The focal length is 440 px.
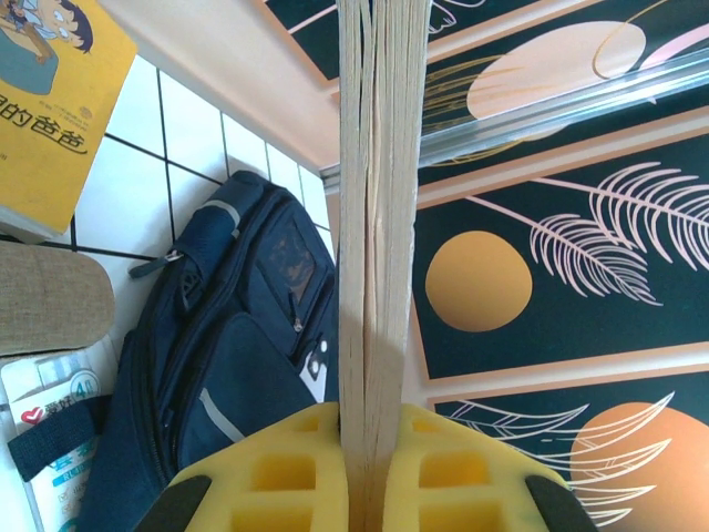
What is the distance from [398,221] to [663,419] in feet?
2.518

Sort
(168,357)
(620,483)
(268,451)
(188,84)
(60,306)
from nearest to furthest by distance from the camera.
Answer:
(268,451) → (60,306) → (168,357) → (188,84) → (620,483)

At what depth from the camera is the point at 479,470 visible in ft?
0.230

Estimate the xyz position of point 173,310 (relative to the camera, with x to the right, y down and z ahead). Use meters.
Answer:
(-0.137, 0.032, 0.333)

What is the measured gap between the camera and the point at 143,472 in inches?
10.30

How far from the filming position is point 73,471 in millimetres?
261

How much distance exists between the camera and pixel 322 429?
7.9 centimetres

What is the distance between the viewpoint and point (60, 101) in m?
0.296

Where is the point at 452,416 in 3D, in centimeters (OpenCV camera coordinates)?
(17.3, 25.5, 75.6)

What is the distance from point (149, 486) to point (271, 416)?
0.470 feet

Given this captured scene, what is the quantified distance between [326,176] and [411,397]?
438 mm

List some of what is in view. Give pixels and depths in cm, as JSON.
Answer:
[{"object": "bag", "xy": [222, 366], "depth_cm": 34.1}]

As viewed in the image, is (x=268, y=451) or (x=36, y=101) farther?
(x=36, y=101)

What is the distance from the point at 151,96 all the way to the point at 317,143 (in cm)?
35.5

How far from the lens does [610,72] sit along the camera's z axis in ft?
2.187

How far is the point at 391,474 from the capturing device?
2.57 inches

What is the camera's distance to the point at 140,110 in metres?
0.393
